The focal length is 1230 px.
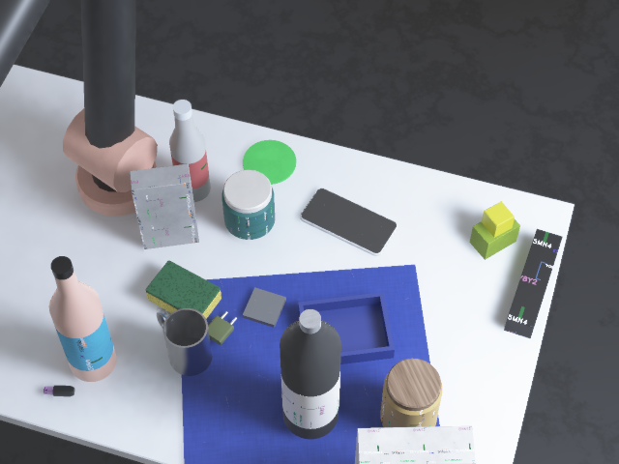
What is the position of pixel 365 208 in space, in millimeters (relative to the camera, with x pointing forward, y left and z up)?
(2145, -97, 41)

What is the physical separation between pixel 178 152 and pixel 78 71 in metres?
1.180

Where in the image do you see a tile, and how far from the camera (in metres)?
[264, 307], 2.032 metres

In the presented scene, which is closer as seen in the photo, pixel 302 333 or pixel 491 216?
pixel 302 333

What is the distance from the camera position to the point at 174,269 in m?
2.044

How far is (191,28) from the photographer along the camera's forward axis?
3208 mm

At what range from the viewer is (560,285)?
9.130 ft

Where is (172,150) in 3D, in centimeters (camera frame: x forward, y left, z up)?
(205.2, 22.9, 13.7)

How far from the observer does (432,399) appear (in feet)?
5.944

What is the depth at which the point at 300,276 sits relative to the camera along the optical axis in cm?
207.6

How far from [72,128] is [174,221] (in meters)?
0.235

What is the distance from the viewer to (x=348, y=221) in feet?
6.986

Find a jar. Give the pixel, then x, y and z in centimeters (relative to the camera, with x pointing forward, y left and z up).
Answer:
(249, 205), at (204.2, 10.1, 4.4)

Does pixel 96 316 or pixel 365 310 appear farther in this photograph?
pixel 365 310

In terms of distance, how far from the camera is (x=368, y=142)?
3004mm

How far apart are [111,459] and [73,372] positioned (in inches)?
24.93

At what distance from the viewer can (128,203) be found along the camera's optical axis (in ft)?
6.961

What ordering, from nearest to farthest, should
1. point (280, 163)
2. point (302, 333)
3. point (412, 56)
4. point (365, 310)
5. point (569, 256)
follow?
point (302, 333) < point (365, 310) < point (280, 163) < point (569, 256) < point (412, 56)

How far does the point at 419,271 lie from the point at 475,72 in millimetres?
1168
